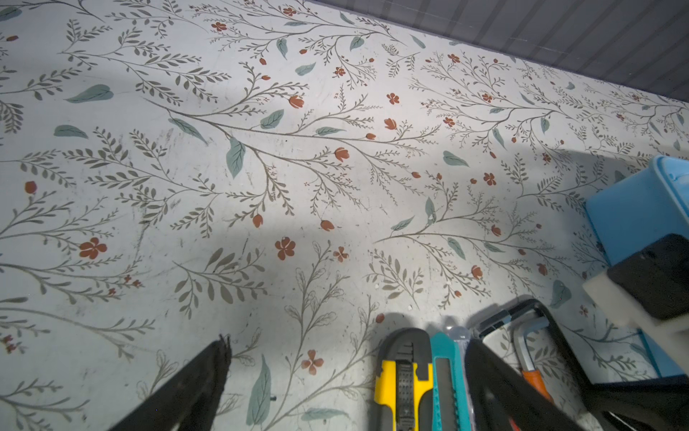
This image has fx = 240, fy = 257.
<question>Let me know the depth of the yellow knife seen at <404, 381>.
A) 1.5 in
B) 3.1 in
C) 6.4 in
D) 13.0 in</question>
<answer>C</answer>
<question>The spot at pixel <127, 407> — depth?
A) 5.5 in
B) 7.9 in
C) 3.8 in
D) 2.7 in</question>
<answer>A</answer>
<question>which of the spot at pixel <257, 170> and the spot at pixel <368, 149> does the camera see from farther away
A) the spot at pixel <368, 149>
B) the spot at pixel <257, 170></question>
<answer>A</answer>
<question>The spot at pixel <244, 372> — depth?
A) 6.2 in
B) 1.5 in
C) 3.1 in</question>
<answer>A</answer>
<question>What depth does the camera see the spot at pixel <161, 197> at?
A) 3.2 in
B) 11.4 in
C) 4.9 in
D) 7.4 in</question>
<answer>D</answer>
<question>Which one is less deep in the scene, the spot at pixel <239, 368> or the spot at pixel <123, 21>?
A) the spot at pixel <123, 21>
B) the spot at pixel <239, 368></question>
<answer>B</answer>
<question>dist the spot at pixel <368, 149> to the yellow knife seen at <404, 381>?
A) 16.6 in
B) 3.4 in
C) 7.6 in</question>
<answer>C</answer>
